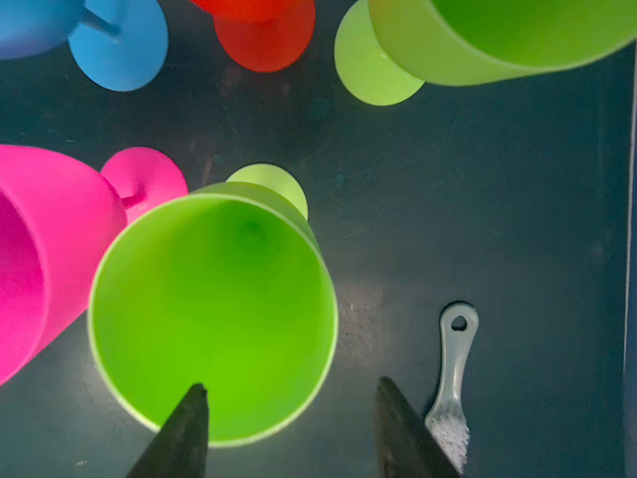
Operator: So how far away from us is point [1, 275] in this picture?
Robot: 149 millimeters
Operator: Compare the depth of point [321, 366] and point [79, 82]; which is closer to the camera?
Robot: point [321, 366]
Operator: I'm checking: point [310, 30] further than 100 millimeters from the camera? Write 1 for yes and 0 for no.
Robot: 1
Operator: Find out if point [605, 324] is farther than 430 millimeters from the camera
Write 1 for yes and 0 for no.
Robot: 0
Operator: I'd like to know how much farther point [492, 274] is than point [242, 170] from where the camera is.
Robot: 39 millimeters
